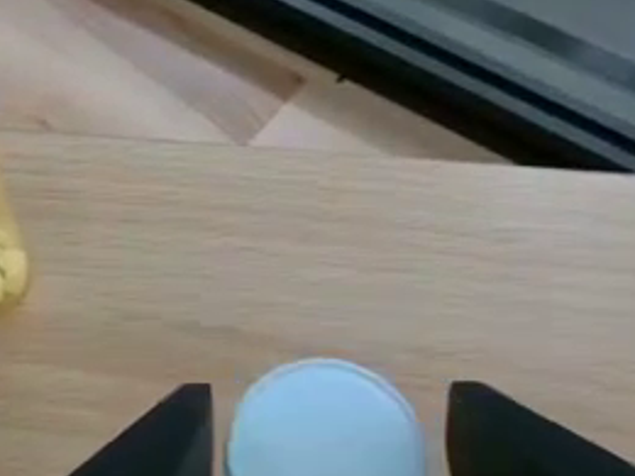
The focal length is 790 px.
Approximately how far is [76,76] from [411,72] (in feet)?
0.378

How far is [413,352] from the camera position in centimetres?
17.7

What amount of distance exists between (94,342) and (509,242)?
0.102 meters

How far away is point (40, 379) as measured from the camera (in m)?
0.164

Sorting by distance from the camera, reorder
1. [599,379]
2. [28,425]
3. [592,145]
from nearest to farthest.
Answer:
[28,425] < [599,379] < [592,145]

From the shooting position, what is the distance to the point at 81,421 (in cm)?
16.0

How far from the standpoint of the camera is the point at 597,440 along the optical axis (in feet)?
0.558

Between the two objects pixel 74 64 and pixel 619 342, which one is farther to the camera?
pixel 74 64

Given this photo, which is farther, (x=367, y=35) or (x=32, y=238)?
(x=367, y=35)

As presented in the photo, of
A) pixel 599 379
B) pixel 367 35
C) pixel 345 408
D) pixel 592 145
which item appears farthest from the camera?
pixel 367 35

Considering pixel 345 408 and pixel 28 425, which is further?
pixel 28 425

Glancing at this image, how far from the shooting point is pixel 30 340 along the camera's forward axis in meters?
0.169

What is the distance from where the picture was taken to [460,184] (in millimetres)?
206

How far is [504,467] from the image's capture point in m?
0.089

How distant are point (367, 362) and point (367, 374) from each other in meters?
0.067

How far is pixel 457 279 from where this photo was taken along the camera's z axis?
7.46 inches

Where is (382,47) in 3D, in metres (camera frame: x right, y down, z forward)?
(0.021, -0.064, 0.273)

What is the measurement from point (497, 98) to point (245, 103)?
0.275 ft

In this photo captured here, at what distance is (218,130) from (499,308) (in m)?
0.123

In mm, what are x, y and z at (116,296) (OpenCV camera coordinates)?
(-46, 13, 177)

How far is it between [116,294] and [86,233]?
1.9cm

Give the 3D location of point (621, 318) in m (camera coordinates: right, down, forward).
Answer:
(0.071, 0.019, 0.188)

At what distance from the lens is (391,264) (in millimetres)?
190
